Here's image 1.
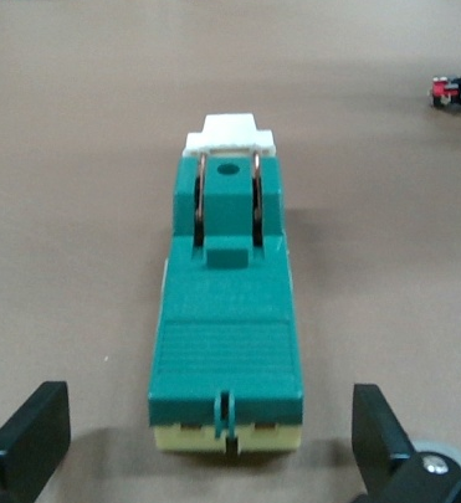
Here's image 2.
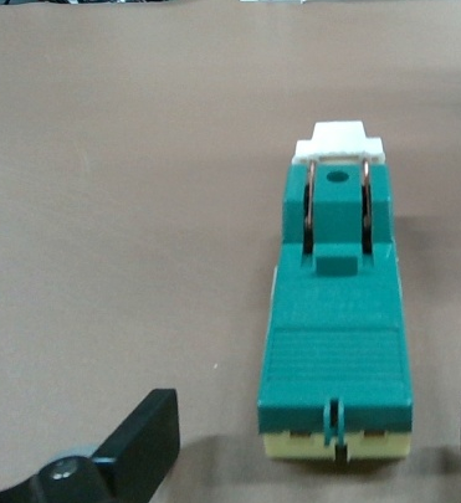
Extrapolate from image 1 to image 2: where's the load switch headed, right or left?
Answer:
right
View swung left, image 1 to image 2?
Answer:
yes
